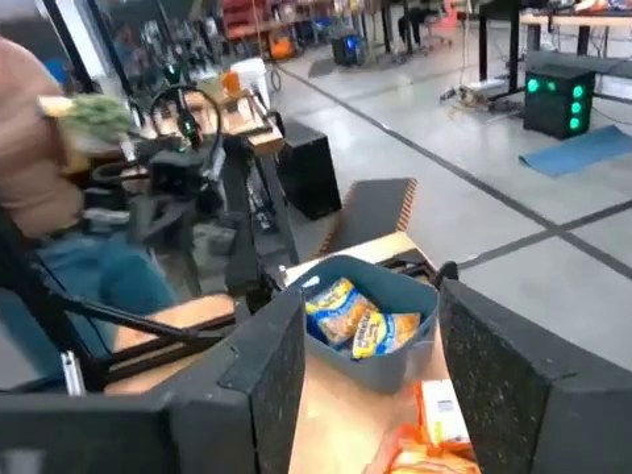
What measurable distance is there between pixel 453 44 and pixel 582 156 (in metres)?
3.735

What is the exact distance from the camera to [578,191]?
9.235 feet

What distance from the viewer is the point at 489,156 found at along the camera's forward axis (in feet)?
11.621

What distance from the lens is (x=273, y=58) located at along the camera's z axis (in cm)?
672.0

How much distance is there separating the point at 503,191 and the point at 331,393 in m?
2.695

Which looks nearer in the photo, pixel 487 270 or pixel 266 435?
pixel 266 435

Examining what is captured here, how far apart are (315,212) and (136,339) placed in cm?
228.2

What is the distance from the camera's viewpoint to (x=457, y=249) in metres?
2.556

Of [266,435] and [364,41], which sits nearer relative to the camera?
[266,435]

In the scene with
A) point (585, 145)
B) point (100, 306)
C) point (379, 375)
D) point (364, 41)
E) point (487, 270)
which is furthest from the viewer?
point (364, 41)

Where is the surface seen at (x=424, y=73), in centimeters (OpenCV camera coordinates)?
(154.9, -232.9, 603.0)

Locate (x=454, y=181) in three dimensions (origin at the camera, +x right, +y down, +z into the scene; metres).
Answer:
(1.084, -0.435, 3.302)

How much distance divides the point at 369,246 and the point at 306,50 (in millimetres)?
6467

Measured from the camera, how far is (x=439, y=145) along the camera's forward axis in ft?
12.925

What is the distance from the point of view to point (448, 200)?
3.070 meters

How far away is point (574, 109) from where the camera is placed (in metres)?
3.411

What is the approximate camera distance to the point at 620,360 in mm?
1689
